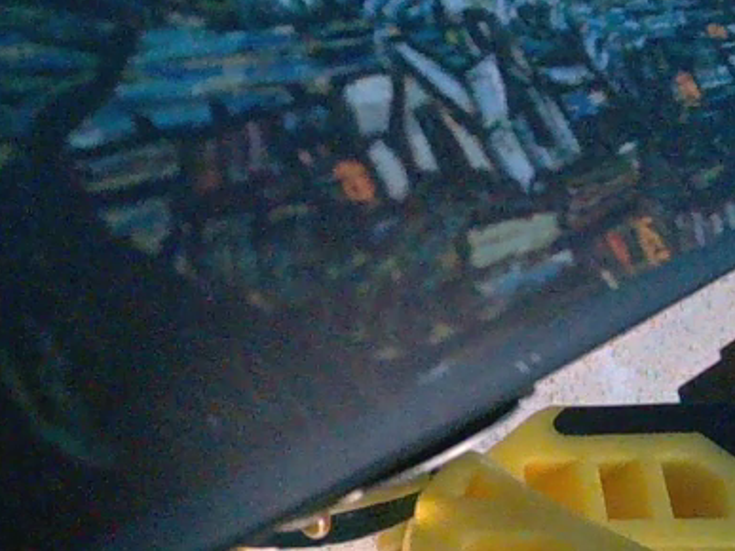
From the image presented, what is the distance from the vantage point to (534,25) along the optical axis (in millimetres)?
69

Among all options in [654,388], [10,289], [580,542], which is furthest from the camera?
[654,388]

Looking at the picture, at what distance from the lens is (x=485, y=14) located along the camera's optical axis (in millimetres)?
67

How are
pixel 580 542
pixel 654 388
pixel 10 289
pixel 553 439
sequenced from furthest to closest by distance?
pixel 654 388, pixel 553 439, pixel 580 542, pixel 10 289

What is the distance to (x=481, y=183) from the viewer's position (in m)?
0.06

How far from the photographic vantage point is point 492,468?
88mm

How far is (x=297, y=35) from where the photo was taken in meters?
0.06

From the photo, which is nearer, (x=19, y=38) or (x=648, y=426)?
(x=19, y=38)

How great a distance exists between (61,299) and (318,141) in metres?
0.02

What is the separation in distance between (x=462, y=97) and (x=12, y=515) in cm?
4.8

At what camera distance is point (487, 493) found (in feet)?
0.27

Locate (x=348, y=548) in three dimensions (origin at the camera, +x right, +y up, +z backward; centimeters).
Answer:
(-0.6, -7.4, -20.7)

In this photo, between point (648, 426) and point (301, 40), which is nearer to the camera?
point (301, 40)

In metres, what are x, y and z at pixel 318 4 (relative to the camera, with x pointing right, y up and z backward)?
(-0.004, 0.023, -0.062)

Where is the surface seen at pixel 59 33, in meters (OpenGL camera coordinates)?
(-0.023, 0.018, -0.053)

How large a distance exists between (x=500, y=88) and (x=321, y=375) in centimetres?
3.0

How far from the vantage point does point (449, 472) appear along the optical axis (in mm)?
87

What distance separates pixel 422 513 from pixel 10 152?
5.4 cm

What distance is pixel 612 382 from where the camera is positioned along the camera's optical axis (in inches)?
12.52

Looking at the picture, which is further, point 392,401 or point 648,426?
point 648,426

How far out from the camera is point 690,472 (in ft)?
0.45
